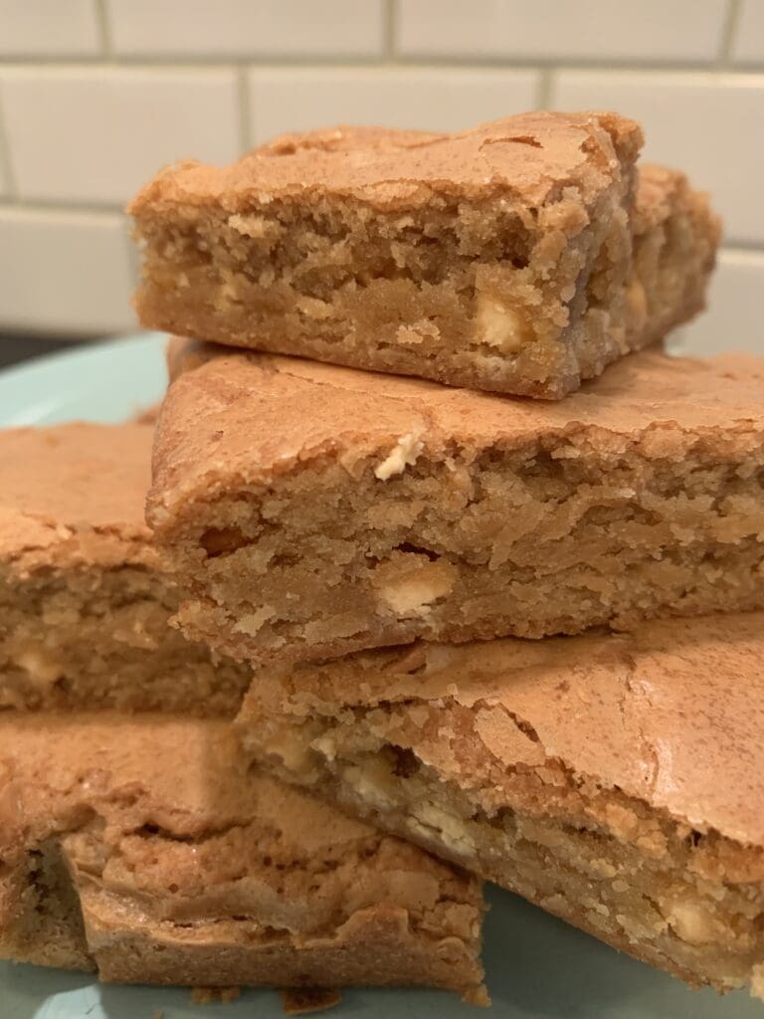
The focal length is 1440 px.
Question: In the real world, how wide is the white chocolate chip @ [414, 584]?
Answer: 0.010 metres

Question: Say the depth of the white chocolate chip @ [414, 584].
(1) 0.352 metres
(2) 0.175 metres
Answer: 2

